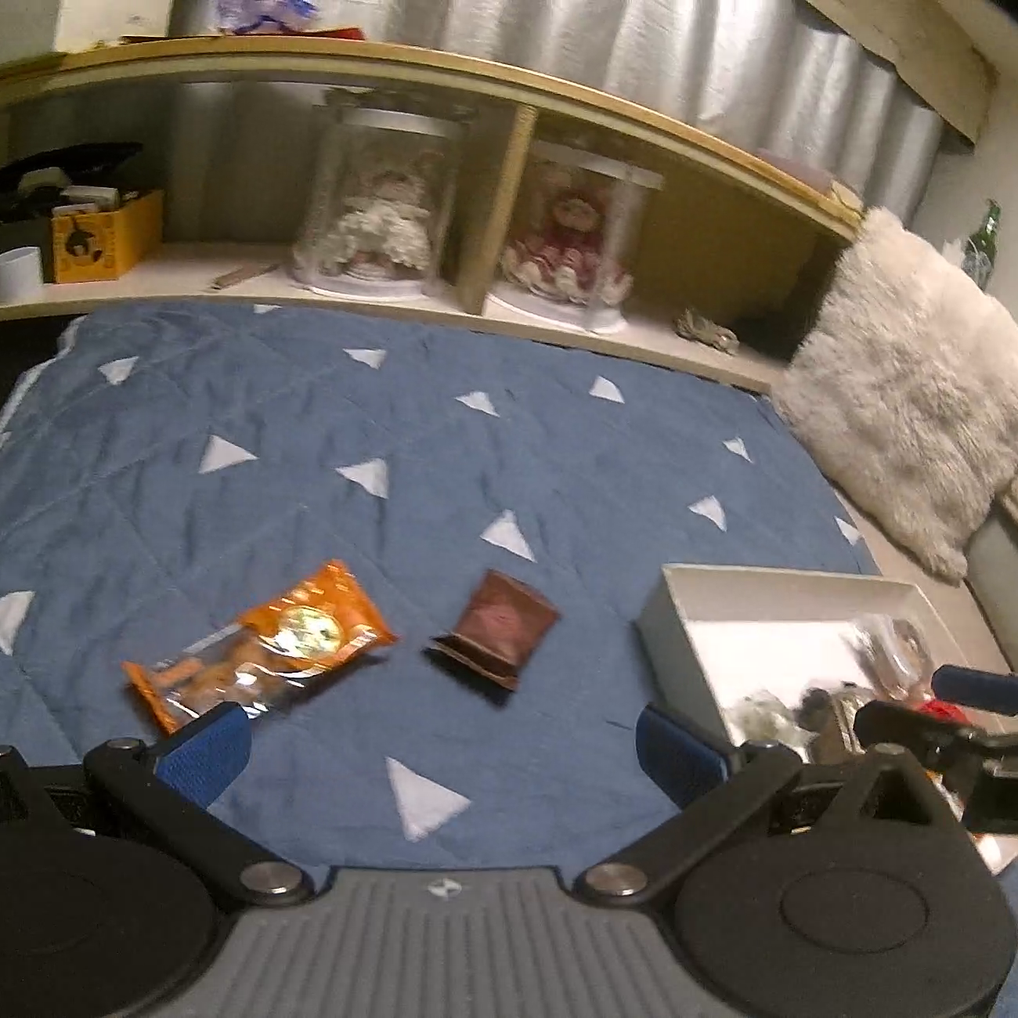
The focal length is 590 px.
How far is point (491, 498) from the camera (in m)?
0.42
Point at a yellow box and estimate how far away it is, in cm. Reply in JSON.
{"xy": [105, 234], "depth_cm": 50.6}
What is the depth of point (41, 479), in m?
0.32
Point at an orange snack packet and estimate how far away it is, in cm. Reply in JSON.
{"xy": [258, 654], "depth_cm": 26.5}
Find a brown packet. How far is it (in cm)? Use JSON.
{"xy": [495, 639], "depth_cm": 32.5}
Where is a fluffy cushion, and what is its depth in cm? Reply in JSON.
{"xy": [915, 414], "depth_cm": 49.7}
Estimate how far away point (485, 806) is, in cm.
26.8
